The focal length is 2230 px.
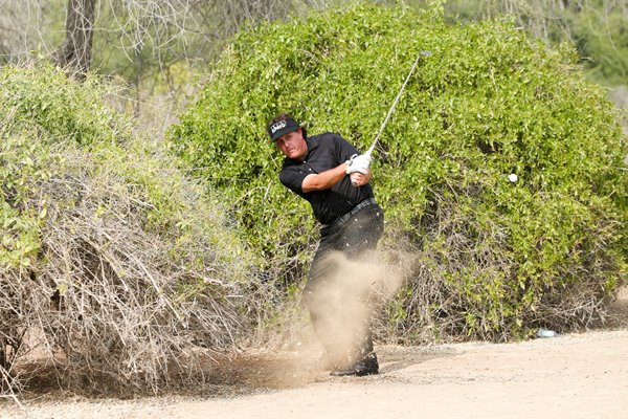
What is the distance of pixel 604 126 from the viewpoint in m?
19.7

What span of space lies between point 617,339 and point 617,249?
1014 mm

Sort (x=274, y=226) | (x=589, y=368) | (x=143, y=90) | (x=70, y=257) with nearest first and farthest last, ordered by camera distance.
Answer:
(x=70, y=257) → (x=589, y=368) → (x=274, y=226) → (x=143, y=90)

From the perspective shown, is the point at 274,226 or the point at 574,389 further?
the point at 274,226

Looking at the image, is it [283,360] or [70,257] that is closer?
[70,257]

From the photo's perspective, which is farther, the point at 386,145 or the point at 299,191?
the point at 386,145

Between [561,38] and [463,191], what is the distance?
44.0ft

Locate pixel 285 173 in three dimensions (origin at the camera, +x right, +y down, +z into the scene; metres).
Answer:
(-0.20, -0.25, 15.64)

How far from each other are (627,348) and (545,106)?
247 cm

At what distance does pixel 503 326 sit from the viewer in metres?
18.7

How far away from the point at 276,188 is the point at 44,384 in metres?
4.14

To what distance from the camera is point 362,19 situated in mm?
19547

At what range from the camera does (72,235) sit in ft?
42.7

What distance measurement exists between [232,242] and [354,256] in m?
0.87

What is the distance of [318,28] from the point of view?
19453mm

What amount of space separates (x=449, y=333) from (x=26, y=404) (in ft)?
20.7

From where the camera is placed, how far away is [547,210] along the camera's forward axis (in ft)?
59.0

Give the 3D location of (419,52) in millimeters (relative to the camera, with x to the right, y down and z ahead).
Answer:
(879, -1307, 18625)

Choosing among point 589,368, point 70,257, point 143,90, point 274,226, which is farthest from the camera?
point 143,90

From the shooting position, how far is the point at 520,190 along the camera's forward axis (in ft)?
59.3

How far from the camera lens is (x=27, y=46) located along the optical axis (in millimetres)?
23359

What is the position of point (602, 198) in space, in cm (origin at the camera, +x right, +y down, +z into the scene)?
(242, -9, 1872)

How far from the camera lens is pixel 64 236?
12969 millimetres
